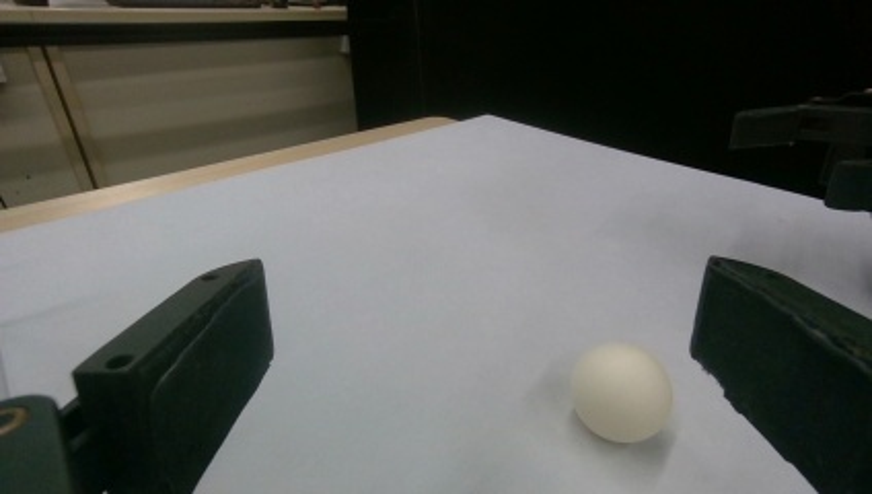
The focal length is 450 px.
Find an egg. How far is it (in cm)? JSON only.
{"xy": [622, 394], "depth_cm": 17.6}
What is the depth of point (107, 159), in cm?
128.6
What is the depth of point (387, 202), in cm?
38.5
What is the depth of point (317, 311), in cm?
25.6
